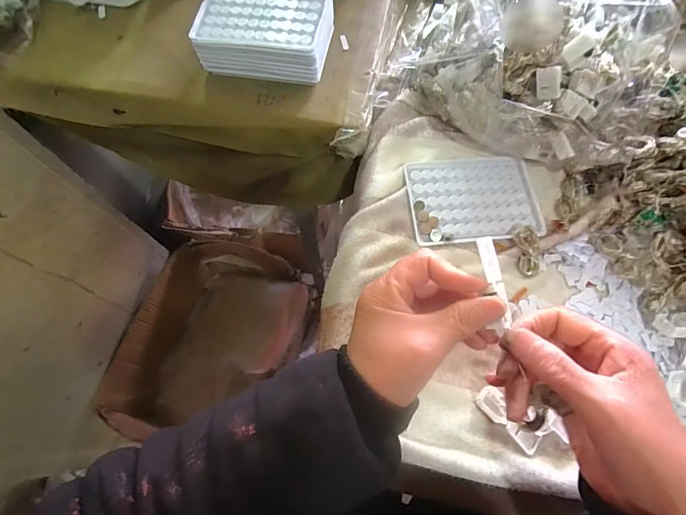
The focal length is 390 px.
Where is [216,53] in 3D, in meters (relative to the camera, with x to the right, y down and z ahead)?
(-0.132, -0.214, 0.397)

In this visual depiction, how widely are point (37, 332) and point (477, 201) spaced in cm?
65.3

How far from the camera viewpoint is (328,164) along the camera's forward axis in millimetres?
473

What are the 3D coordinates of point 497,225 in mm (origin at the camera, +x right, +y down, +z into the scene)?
(153, -32, 379)

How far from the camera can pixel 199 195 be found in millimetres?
996

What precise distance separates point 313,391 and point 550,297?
24.9 cm

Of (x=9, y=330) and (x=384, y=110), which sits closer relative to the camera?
(x=384, y=110)

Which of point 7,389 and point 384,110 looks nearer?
point 384,110

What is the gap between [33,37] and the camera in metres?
0.45

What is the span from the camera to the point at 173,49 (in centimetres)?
43.8

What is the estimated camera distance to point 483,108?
14.61 inches

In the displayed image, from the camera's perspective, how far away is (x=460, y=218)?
1.251ft

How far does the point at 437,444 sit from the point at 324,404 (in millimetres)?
140

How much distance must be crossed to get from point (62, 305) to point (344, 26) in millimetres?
597

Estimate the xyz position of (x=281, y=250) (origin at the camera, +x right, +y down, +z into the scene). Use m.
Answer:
(-0.146, -0.019, 0.913)

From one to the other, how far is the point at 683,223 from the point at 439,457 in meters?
0.29

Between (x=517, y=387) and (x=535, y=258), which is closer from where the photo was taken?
(x=517, y=387)

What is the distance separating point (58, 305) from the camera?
616 mm

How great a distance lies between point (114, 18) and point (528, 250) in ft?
1.80

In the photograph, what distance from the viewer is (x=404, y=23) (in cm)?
51.3

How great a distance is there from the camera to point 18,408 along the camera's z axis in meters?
0.59

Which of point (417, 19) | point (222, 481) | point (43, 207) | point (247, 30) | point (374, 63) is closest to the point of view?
point (222, 481)

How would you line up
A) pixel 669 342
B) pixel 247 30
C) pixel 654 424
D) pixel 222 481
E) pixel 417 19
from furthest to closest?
pixel 417 19 → pixel 247 30 → pixel 669 342 → pixel 222 481 → pixel 654 424
